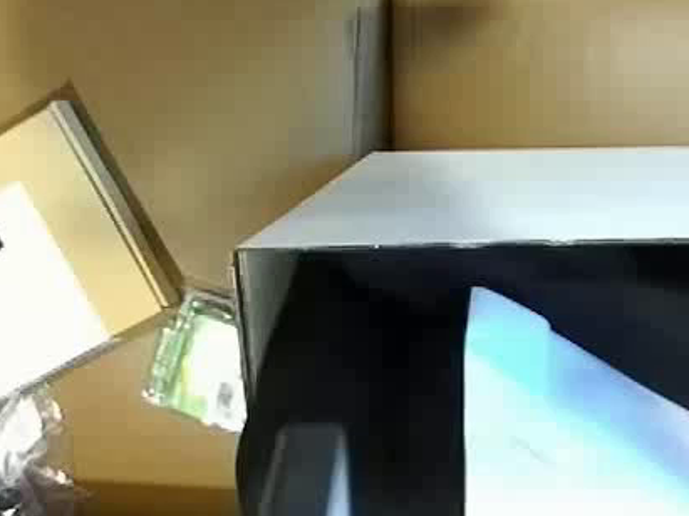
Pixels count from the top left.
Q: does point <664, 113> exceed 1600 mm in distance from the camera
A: nope
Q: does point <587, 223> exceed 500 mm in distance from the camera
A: yep
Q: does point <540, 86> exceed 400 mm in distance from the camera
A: yep
